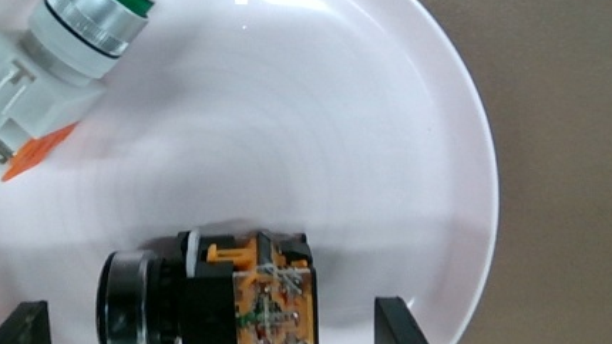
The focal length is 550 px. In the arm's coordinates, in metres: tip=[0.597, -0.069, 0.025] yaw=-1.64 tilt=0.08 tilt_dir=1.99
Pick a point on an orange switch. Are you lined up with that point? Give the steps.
Orange switch: at (209, 313)
Spot straight below the gripper: (212, 304)
Offset right in the picture ≈ -0.001 m
Offset up in the picture ≈ -0.003 m
Picture right, in the arm's axes = (cos(yaw), sin(yaw)) = (cos(-1.64), sin(-1.64)) = (-0.069, -0.998)
Picture up, in the arm's axes = (-sin(yaw), cos(yaw)) = (0.998, -0.069)
Move = offset right × picture right + offset up × picture up = -0.001 × (-0.069, -0.998) + (-0.003) × (0.998, -0.069) = (-0.003, 0.001) m
New position = tip + move = (0.597, -0.069) + (-0.003, 0.001) = (0.594, -0.068) m
Distance to move = √((-0.003)² + 0.001²) = 0.003 m
Lined up (within 0.02 m)? 0.003 < 0.02, so yes
